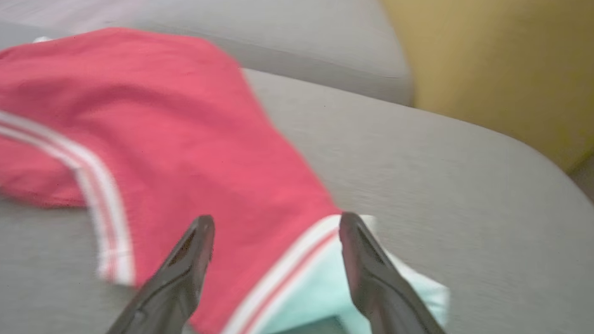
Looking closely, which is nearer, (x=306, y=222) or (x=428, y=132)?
(x=306, y=222)

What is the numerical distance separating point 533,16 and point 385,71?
0.223 m

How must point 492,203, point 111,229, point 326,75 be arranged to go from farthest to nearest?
1. point 326,75
2. point 492,203
3. point 111,229

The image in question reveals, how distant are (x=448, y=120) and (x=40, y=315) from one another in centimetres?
46.3

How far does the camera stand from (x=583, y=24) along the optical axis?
0.460 m

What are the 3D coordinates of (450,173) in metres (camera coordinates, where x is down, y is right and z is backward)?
(0.007, 0.151, -0.321)

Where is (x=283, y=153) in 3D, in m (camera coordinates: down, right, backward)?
(-0.009, -0.010, -0.217)

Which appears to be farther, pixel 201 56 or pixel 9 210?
pixel 201 56

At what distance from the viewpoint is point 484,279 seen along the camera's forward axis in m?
0.230

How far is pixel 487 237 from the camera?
26.3cm

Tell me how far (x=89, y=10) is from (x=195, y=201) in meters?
1.600

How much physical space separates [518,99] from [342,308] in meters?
0.531

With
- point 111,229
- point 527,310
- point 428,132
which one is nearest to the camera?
point 111,229

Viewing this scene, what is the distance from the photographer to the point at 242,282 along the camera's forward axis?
16.1cm

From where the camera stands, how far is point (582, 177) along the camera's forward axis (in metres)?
0.609

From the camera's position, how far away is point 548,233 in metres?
0.292

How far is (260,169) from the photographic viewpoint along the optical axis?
7.88 inches

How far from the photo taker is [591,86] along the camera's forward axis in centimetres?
51.1

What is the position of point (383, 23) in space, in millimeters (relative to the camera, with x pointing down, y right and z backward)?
(-335, 200, -784)

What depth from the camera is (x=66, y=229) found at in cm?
17.5

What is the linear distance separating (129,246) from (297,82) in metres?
0.297

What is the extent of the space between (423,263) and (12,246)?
0.263 m

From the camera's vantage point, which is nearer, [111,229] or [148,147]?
[111,229]
